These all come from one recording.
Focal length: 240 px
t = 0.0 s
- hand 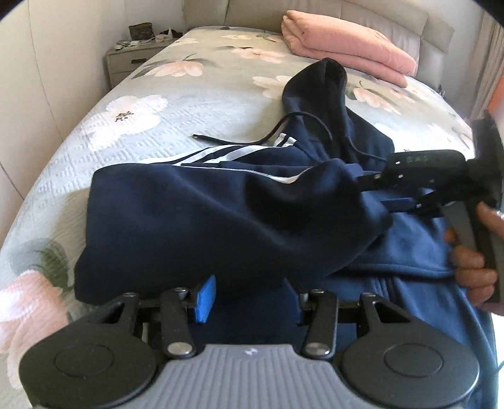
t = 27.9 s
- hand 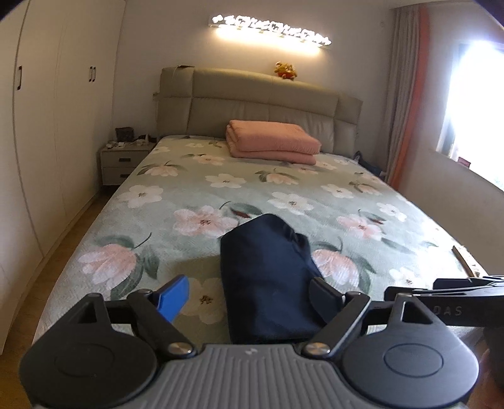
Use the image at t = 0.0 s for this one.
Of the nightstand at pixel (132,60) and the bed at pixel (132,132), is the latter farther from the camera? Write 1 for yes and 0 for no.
0

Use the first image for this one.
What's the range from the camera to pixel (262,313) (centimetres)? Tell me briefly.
That's 17.7 centimetres.

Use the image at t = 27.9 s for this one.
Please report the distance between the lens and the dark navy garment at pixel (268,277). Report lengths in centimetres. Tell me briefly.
It's 47.3 centimetres away.

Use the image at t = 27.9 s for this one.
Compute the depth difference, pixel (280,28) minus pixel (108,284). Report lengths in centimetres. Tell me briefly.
109.5 centimetres behind.

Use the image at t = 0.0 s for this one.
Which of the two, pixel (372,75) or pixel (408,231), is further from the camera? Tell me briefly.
Pixel (372,75) is further away.

